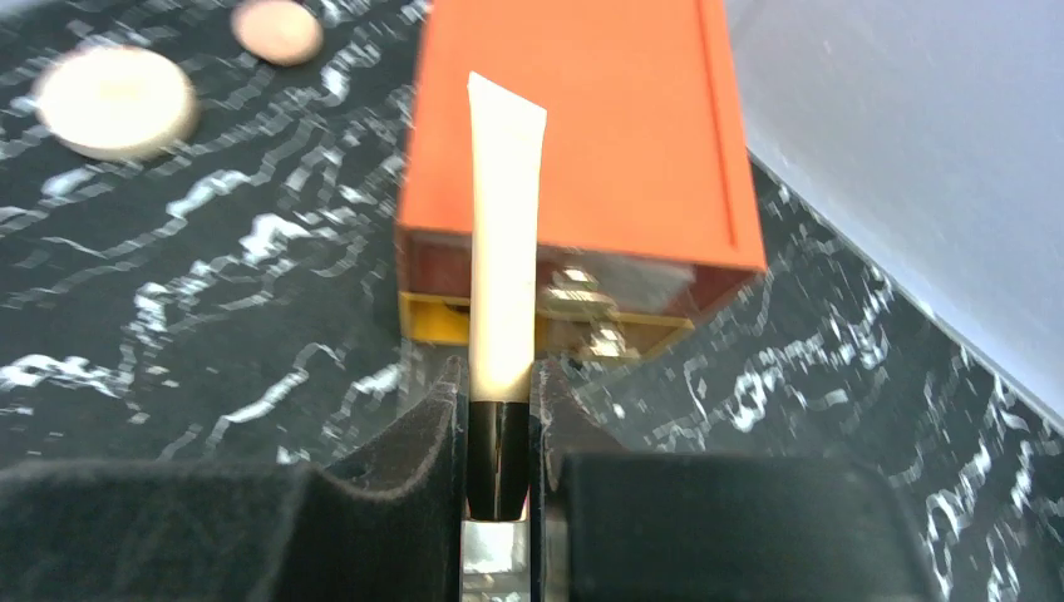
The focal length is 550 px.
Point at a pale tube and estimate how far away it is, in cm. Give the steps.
Position in the image: (507, 119)
Endpoints: (471, 296), (536, 296)
Apparent size = 536 - 471 = 65 px
Physical size: about 1.8 cm
Depth = focal length * physical size / apparent size = 550 * 1.8 / 65 = 15.2 cm
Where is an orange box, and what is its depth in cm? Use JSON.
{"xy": [619, 63], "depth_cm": 27.8}
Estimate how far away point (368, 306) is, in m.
0.355
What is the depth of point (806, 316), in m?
0.420
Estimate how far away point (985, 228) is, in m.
0.401
